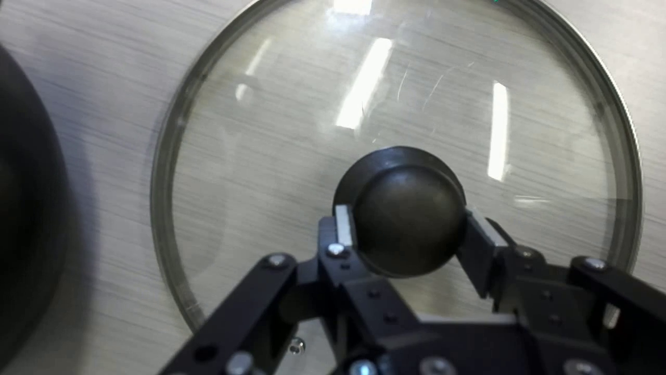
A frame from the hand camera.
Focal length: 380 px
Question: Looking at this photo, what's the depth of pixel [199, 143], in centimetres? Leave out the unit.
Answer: 21.3

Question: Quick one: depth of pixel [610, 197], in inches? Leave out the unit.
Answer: 8.3

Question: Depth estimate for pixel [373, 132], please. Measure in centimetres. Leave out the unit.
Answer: 21.1

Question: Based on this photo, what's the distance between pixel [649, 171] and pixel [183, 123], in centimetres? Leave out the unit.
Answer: 25.7

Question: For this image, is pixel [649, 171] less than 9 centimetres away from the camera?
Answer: no

